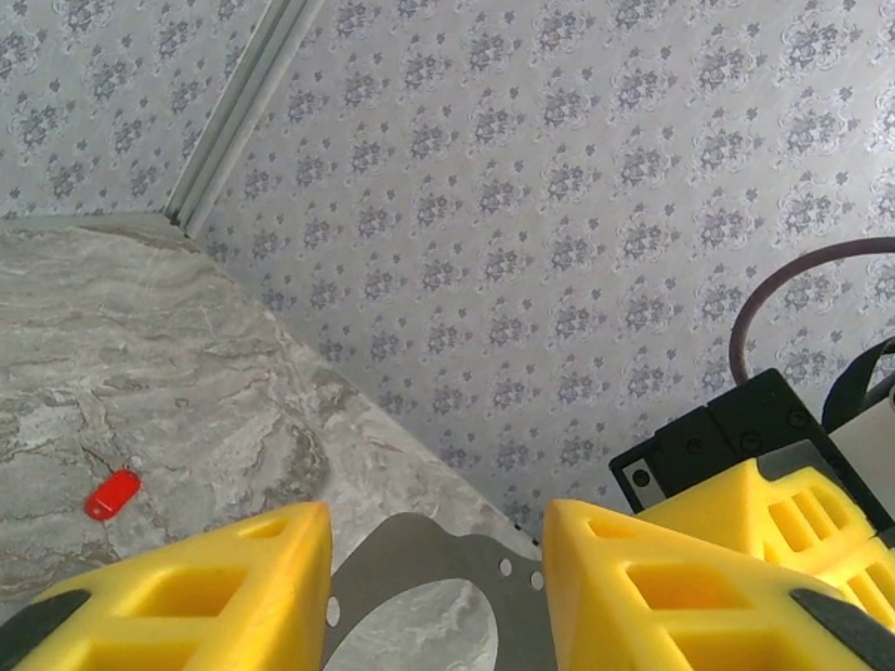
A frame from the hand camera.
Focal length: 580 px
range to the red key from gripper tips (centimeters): 42.4
